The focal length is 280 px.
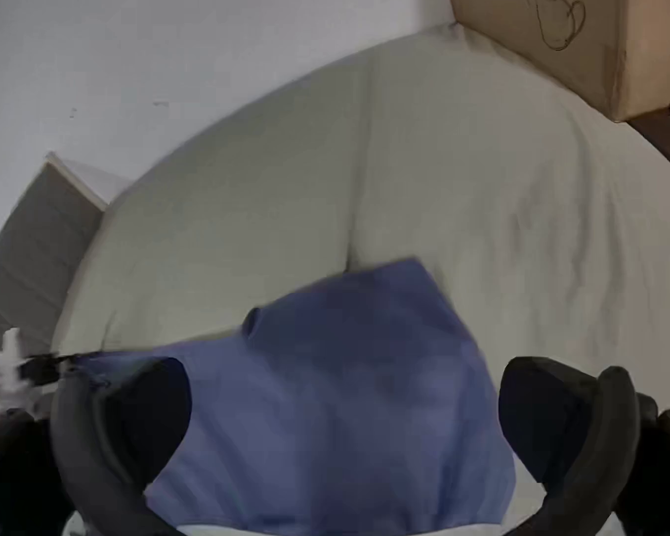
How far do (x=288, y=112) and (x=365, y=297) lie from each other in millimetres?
485

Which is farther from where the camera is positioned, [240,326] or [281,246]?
[281,246]

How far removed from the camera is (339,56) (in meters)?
0.630

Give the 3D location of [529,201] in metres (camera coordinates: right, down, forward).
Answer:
(0.193, -0.060, 0.228)

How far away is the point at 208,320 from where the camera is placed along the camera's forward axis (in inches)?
12.87

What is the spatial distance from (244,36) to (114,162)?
0.713 metres

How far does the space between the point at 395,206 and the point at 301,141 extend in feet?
0.820

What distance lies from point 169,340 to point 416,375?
1.051ft

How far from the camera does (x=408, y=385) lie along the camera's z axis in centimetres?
20.0

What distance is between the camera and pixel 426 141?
12.82 inches

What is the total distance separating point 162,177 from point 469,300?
85.4 cm

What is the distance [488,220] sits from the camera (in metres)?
0.240

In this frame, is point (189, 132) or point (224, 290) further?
point (189, 132)

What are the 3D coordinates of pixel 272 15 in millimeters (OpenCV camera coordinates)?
(-173, -648, 513)

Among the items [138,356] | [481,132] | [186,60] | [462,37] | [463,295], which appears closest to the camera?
[463,295]

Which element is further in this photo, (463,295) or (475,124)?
(475,124)

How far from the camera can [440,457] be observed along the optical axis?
0.544ft

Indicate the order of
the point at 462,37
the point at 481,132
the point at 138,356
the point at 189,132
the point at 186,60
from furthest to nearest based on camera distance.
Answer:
the point at 189,132
the point at 186,60
the point at 462,37
the point at 138,356
the point at 481,132

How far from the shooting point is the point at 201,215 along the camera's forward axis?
18.38 inches

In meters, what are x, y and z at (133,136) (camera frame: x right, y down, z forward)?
(-0.724, -0.438, 0.753)

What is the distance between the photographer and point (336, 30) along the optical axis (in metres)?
0.567

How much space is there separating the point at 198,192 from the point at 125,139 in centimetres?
60.6

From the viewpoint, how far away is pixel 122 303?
1.487ft
